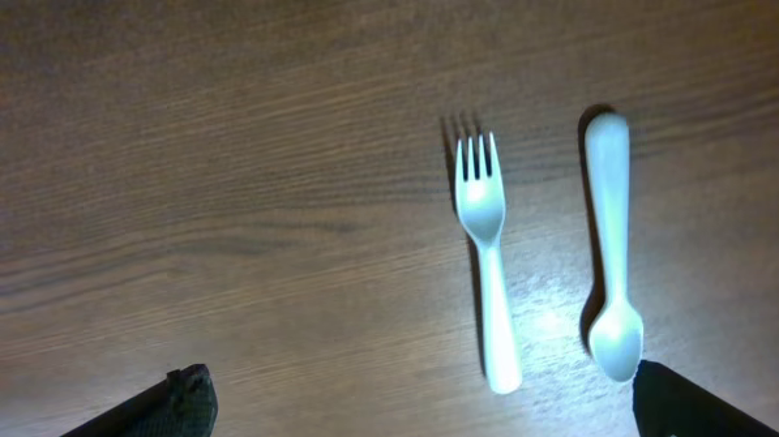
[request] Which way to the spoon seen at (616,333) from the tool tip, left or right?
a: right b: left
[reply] a: right
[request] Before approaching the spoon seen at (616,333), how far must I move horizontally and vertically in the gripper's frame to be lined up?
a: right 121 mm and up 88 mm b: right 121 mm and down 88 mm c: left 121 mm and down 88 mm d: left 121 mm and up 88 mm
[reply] b: right 121 mm and down 88 mm
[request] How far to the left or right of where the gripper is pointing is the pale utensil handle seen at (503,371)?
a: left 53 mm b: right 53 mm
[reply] b: right 53 mm
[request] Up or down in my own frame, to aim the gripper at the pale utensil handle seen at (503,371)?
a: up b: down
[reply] b: down
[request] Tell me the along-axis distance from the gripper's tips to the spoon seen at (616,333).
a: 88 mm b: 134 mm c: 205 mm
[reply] b: 134 mm
